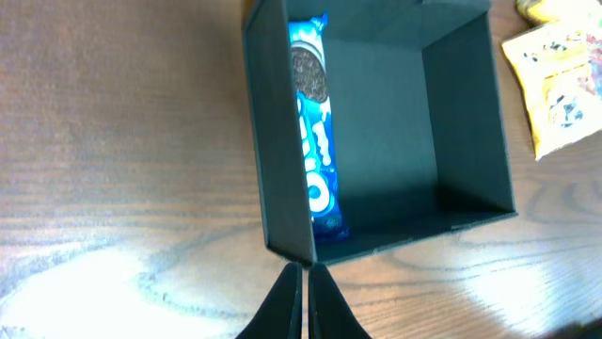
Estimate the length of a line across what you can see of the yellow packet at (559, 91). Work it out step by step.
Real size ≈ 15.4 cm
Opposite edges: (540, 27), (574, 141)
Apparent size = sqrt((574 - 540)^2 + (141 - 27)^2) = 119 px
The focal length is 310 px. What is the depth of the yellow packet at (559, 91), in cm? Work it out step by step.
Distance from the camera = focal length * real size / apparent size = 310 * 15.4 / 119 = 40.1 cm
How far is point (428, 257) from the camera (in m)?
0.318
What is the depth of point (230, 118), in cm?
24.3
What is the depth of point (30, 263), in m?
0.186
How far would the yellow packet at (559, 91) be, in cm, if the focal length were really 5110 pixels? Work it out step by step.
Distance from the camera = focal length * real size / apparent size = 5110 * 15.4 / 119 = 661.3 cm
